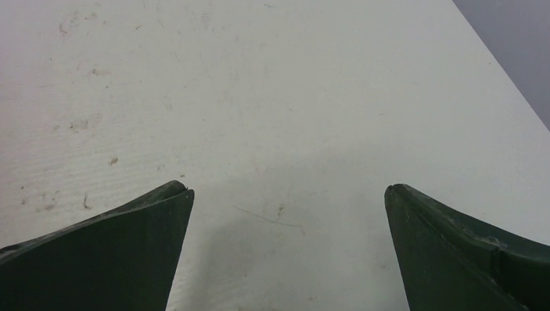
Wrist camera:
Input: Distance from camera: which is greater, point 405,209 or point 454,153?
Output: Point 454,153.
Input: how far away is point 148,307 from point 454,153
Output: 21.1 centimetres.
Input: How far back from the lens is point 148,307?
Output: 11.2 centimetres.
Input: What depth would a depth sensor at the camera report for point 520,161?
Output: 23.1 centimetres.
